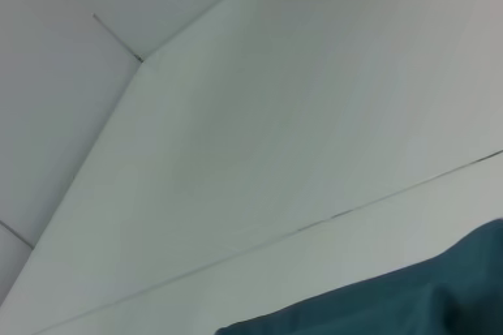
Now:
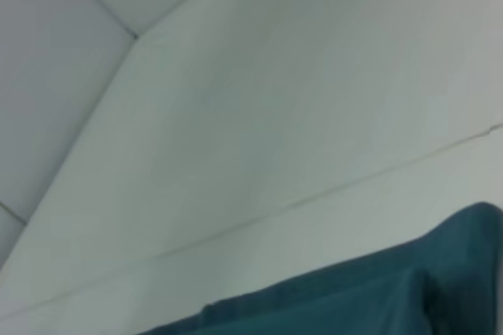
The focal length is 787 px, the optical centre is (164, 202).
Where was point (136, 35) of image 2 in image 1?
[140, 59]
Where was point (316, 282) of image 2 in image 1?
[331, 301]
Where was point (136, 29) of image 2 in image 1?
[140, 52]
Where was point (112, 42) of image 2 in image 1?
[117, 65]
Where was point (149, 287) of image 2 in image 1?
[160, 309]
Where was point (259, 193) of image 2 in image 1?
[270, 213]
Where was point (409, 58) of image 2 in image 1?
[419, 75]
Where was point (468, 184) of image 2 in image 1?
[484, 200]
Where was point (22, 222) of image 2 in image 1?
[29, 245]
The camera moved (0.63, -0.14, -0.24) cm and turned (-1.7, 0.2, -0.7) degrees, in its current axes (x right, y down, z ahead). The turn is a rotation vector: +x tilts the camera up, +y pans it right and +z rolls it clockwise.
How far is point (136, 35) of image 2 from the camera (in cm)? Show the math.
Same point in image 1: (140, 59)
Lens distortion: small
Corrected for the turn = (140, 59) rotated by (1.7, -0.2, 0.7) degrees = (139, 34)
Parallax in x = 139 − 136 = 3 px, too small to triangulate
Depth ≈ 130.5 cm
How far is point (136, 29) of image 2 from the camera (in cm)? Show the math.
Same point in image 1: (140, 52)
Lens distortion: small
Corrected for the turn = (140, 52) rotated by (1.7, -0.2, 0.7) degrees = (139, 27)
Parallax in x = 139 − 136 = 3 px, too small to triangulate
Depth ≈ 129.7 cm
